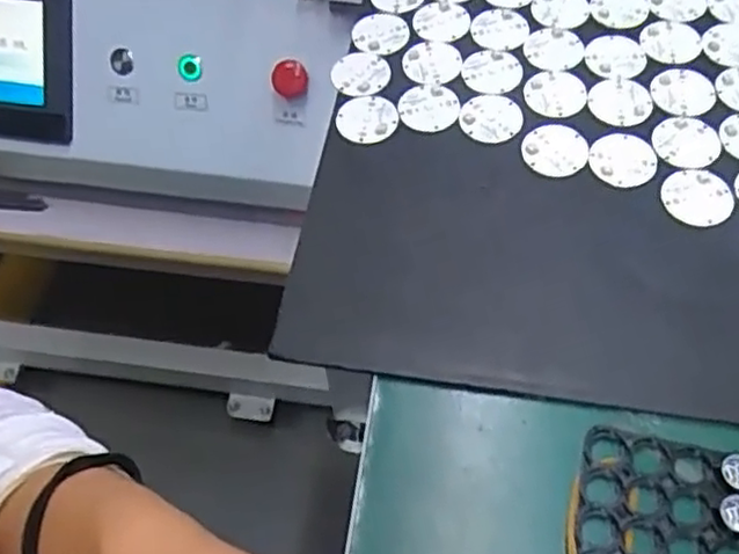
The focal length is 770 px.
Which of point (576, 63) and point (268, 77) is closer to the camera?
point (576, 63)

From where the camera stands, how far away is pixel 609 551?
1.151 feet

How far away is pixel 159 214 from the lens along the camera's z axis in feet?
2.519

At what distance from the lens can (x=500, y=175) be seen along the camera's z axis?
0.464 m

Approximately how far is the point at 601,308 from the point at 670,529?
11.8 cm

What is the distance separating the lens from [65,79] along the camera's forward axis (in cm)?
66.4

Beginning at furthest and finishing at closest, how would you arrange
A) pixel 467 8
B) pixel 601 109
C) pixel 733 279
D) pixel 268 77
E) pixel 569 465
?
1. pixel 268 77
2. pixel 467 8
3. pixel 601 109
4. pixel 733 279
5. pixel 569 465

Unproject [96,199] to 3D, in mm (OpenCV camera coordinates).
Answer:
(-270, -76, 761)

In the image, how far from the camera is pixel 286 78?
24.48 inches

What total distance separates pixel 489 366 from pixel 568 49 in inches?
9.31

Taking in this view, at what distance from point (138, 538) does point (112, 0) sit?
1.792 feet

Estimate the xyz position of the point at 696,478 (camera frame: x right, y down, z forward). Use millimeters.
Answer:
(155, 95, 365)

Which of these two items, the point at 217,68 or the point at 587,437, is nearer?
the point at 587,437

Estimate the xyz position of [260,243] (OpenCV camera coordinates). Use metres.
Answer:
(-0.111, -0.033, 0.780)

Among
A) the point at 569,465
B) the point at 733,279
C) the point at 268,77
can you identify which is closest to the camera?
the point at 569,465

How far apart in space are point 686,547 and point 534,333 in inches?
4.95

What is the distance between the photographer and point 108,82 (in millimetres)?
656

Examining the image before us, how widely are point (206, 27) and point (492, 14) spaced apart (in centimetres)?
24.0

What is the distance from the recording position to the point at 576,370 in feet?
1.314

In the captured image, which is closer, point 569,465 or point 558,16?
point 569,465

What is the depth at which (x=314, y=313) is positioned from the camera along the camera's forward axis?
42.0 centimetres

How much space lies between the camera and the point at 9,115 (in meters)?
0.672

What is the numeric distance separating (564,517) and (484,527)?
0.123 ft
